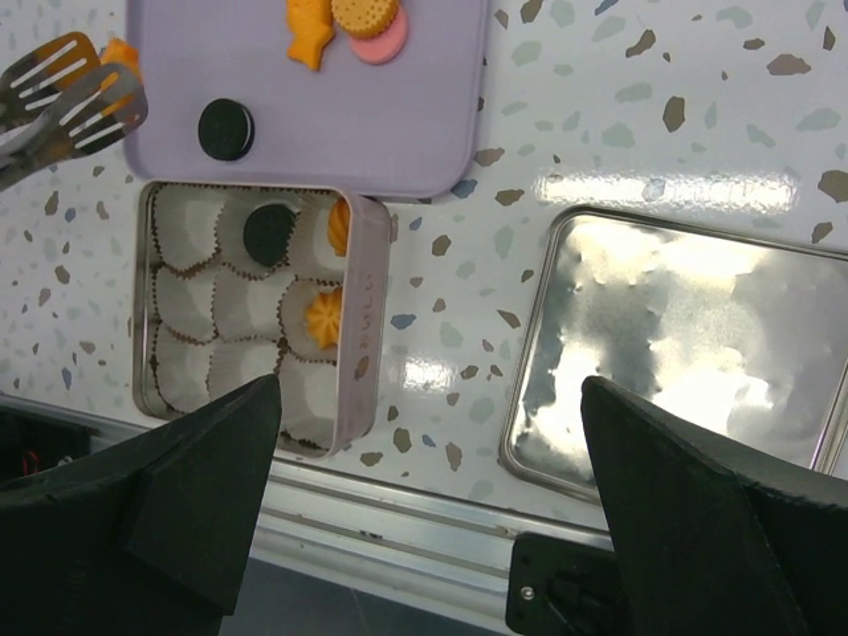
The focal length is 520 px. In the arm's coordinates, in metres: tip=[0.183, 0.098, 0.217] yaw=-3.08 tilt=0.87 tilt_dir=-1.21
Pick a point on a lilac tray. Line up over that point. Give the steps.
Lilac tray: pixel (354, 126)
Going straight down, the gripper lands at: (539, 337)
Offset right in the image ≈ -0.132 m
Offset up in the image ≈ 0.150 m
Image right, in the arm's axes = (cos(yaw), sin(yaw)) = (cos(-3.08), sin(-3.08)) = (-0.998, -0.062)
Image up, in the arm's axes = (-sin(yaw), cos(yaw)) = (0.062, -0.998)
Move = offset right · image right + offset up · image up = -0.132 · (-0.998, -0.062) + 0.150 · (0.062, -0.998) = (0.141, -0.142) m
Goal = tip + move = (0.183, 0.098) + (0.141, -0.142) = (0.324, -0.044) m
Distance to move = √(0.141² + (-0.142)²) = 0.200 m
Lined up before moving (within 0.02 m)? 0.200 ≥ 0.02, so no
